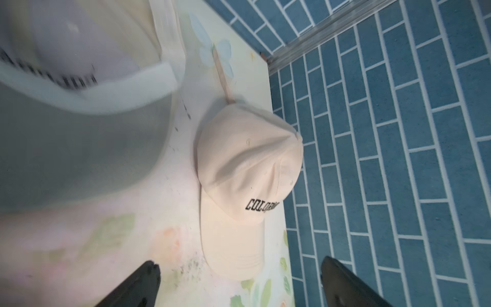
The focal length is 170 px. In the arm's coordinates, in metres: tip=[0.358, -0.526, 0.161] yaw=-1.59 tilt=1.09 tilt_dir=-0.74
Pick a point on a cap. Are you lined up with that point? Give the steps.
Cap: pixel (247, 170)
Going straight down, the gripper lands at: (135, 239)
Offset right in the image ≈ 0.103 m
Offset up in the image ≈ 0.076 m
Image right, in the arm's axes = (cos(yaw), sin(yaw)) = (cos(-1.59), sin(-1.59)) = (-0.019, -1.000)
Image up, in the arm's axes = (-sin(yaw), cos(yaw)) = (1.000, -0.019)
Move = offset right * image right + offset up * image up = 0.103 * (-0.019, -1.000) + 0.076 * (1.000, -0.019) = (0.074, -0.104) m
Goal = tip + move = (0.358, -0.526) + (0.074, -0.104) = (0.432, -0.630) m
Distance to move = sqrt(0.074^2 + (-0.104)^2) = 0.128 m
Lined up (within 0.02 m)? 0.128 >= 0.02, so no
